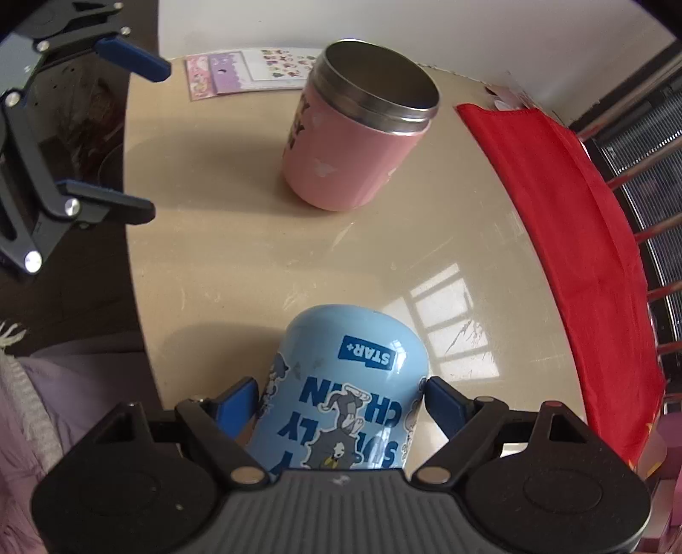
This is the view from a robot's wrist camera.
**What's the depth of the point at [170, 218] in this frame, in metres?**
It's roughly 0.193 m from the lens.

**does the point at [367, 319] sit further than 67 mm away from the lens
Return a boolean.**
true

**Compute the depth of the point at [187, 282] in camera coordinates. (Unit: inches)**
7.4 in or so.

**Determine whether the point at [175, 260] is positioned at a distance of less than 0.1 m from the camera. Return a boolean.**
false

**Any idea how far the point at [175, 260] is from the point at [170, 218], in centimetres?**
They're about 3.3 cm apart.

